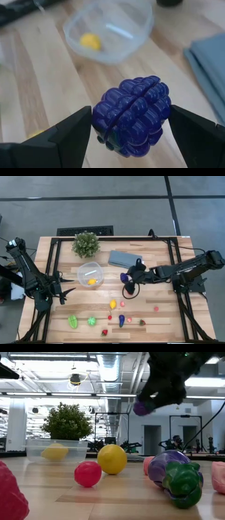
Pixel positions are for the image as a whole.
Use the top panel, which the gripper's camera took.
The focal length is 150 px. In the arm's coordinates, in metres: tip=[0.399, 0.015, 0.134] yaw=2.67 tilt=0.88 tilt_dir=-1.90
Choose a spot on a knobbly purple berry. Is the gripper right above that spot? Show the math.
Knobbly purple berry: pixel (132, 116)
Spot straight below the gripper: (130, 110)
Offset right in the picture: about 0.002 m
Offset up in the picture: about -0.008 m
Picture right, in the arm's axes = (cos(yaw), sin(yaw)) = (cos(2.67), sin(2.67)) = (-0.891, 0.454)
Picture up, in the arm's axes = (-sin(yaw), cos(yaw)) = (-0.454, -0.891)
Move = offset right * picture right + offset up * picture up = 0.002 * (-0.891, 0.454) + (-0.008) * (-0.454, -0.891) = (0.002, 0.008) m
New position = tip + move = (0.399, 0.015) + (0.002, 0.008) = (0.401, 0.023) m
Distance to move = sqrt(0.002^2 + 0.008^2) = 0.008 m
Lined up (within 0.02 m)? 0.008 < 0.02, so yes
